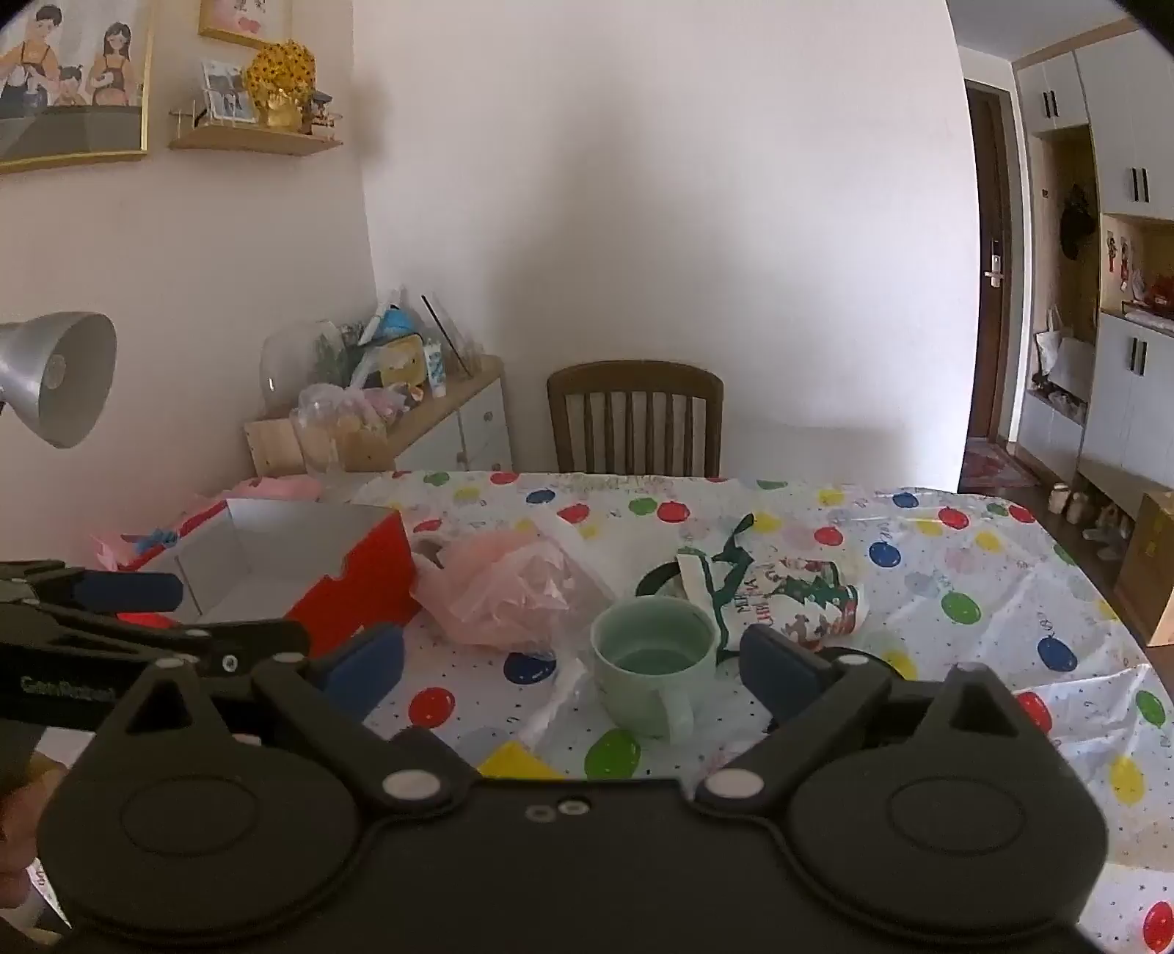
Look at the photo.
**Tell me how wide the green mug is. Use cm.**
7.9

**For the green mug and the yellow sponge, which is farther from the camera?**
green mug

